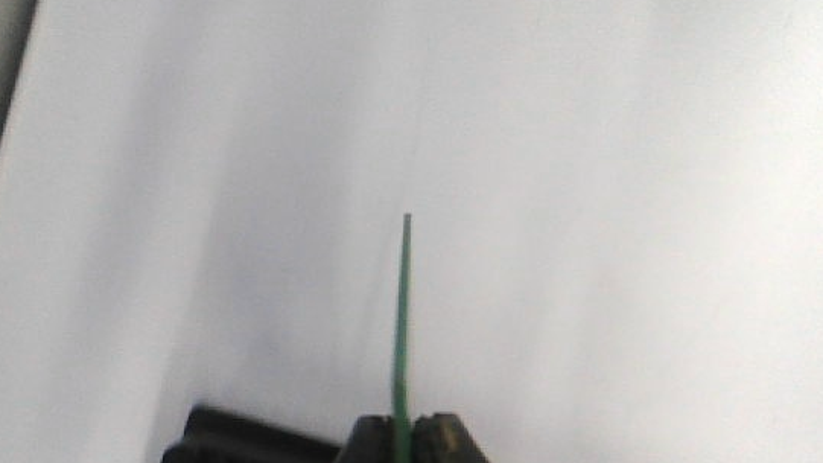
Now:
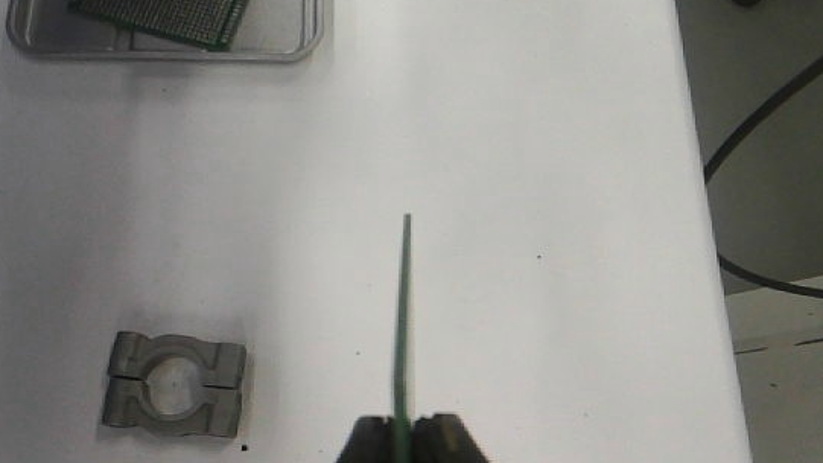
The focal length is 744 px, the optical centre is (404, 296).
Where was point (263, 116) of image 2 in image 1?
out of view
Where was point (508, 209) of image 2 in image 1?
out of view
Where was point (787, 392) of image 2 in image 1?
out of view
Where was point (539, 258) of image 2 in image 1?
out of view
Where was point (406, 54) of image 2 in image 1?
out of view
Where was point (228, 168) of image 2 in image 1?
out of view
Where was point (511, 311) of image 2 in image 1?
out of view
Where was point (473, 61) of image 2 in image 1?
out of view
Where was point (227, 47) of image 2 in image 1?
out of view
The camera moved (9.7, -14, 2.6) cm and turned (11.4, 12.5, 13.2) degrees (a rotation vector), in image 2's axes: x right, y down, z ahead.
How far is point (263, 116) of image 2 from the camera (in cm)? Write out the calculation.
Same point in image 1: out of view, so can't triangulate
Depth by eye ~ 35.4 cm
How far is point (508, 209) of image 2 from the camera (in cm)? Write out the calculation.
Same point in image 1: out of view, so can't triangulate
Depth by eye ~ 34.5 cm
